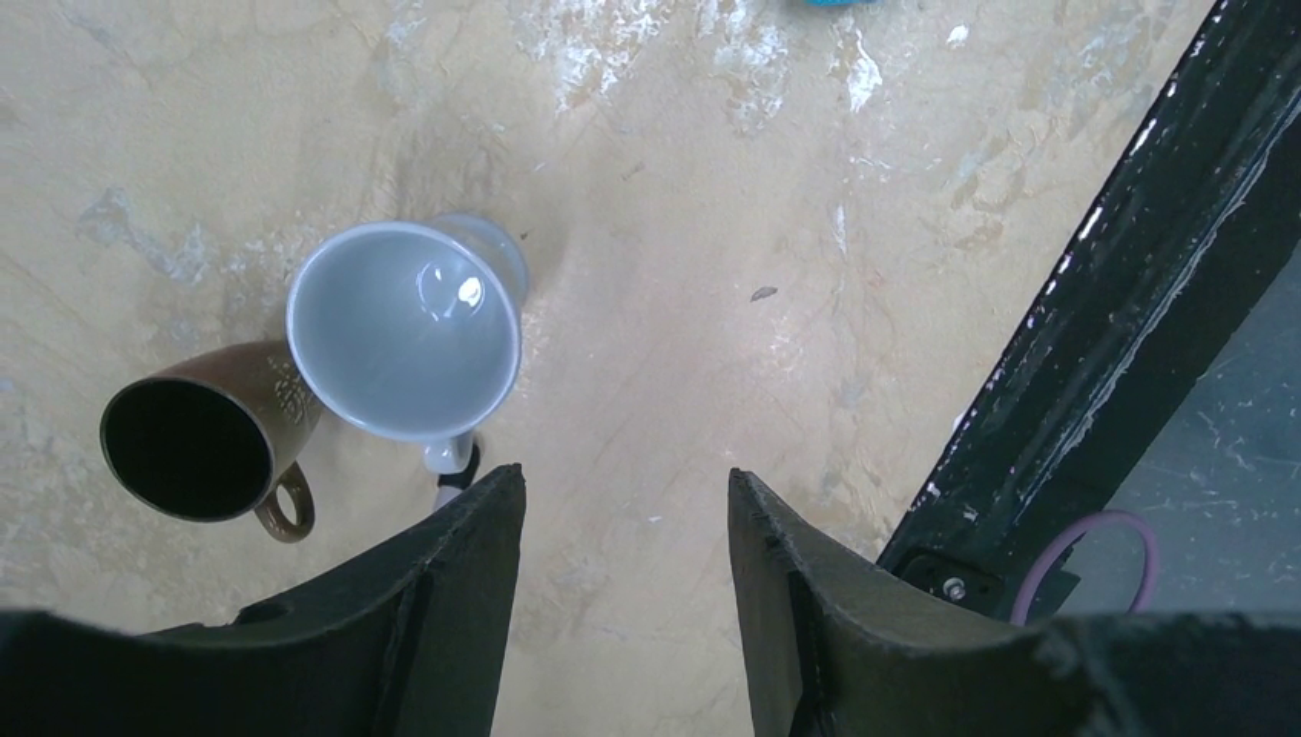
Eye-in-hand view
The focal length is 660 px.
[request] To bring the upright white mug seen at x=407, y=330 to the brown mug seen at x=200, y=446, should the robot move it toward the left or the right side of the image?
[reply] Left
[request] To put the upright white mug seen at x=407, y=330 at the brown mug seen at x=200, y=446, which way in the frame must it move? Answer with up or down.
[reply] Down
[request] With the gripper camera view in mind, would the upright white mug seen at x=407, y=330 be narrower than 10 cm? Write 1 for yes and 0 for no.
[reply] 1
